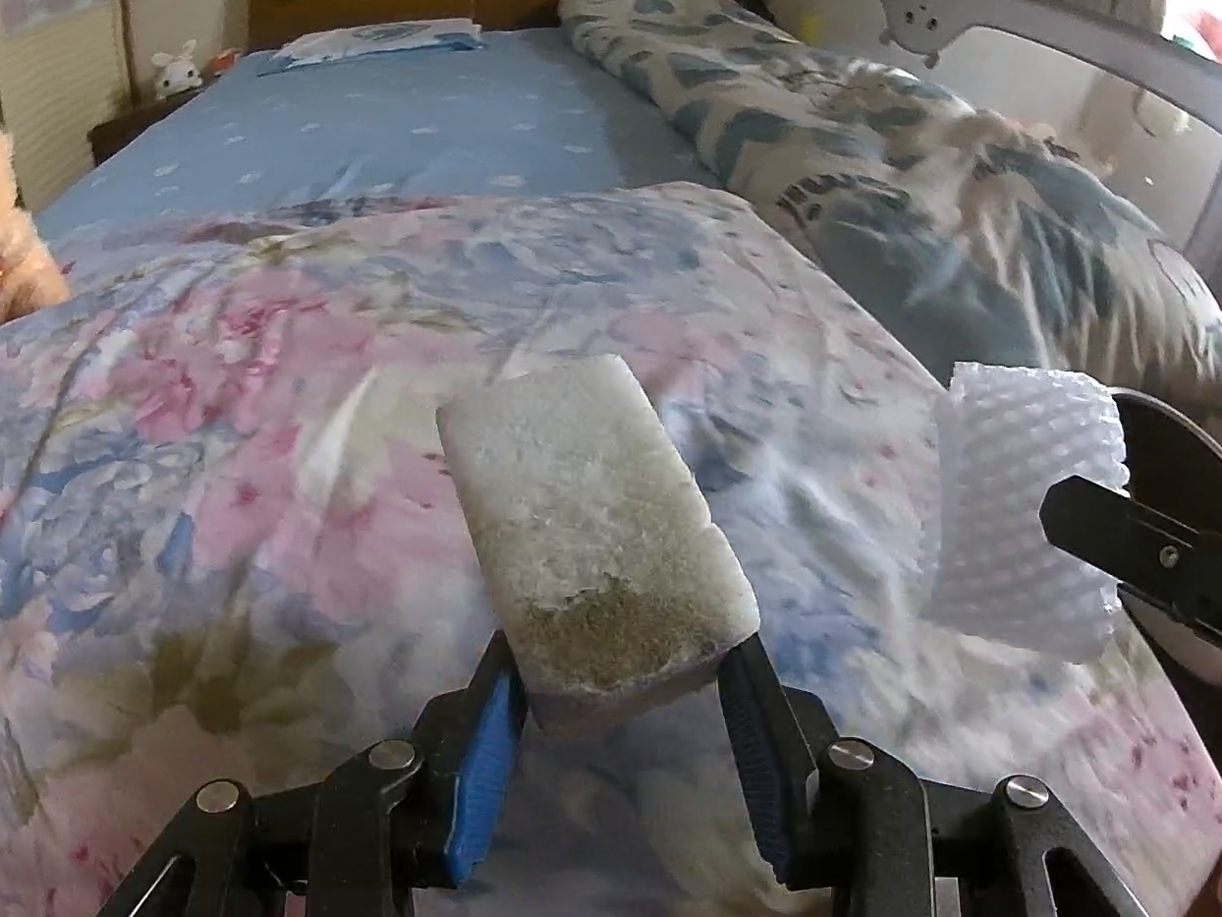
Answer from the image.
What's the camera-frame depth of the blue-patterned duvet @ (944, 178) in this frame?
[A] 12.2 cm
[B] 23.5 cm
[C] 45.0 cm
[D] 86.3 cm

[C]

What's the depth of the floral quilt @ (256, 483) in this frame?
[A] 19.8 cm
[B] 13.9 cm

[A]

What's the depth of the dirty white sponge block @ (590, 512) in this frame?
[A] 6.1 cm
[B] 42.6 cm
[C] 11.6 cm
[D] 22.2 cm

[C]

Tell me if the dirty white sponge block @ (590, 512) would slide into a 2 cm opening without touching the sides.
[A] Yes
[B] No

[B]

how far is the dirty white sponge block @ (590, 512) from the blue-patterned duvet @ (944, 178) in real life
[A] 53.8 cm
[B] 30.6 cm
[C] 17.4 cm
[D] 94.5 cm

[A]

